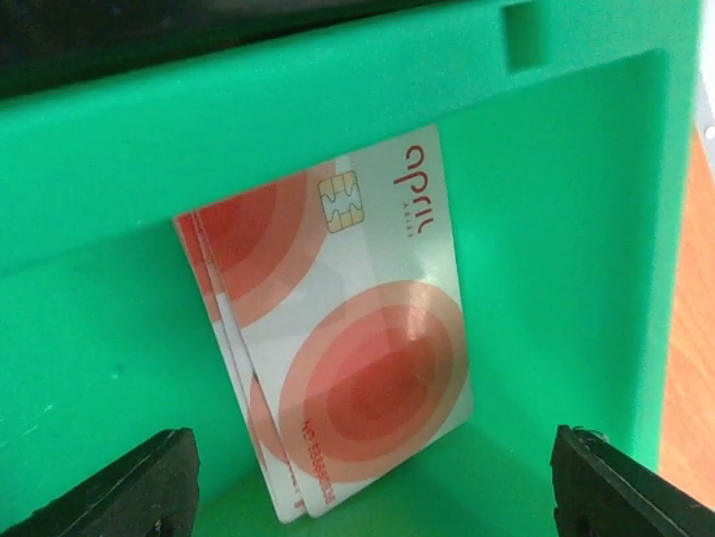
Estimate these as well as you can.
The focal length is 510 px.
Operator: what is distance of the point at (651,130) to the camera
I need it in millimetres.
Robot: Approximately 71 millimeters.
Operator: Is the camera closer to the point at (535,314) than to the point at (707,286)? (yes/no)
Robot: Yes.
Operator: Find the distance between the point at (535,314) and the point at (526,396). I need it in millimetres.
Robot: Approximately 25 millimeters.
